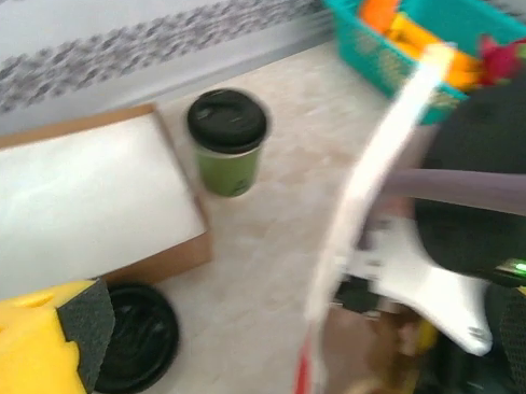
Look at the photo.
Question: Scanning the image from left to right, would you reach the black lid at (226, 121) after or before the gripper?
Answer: before

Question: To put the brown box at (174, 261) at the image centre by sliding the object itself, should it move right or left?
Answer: right

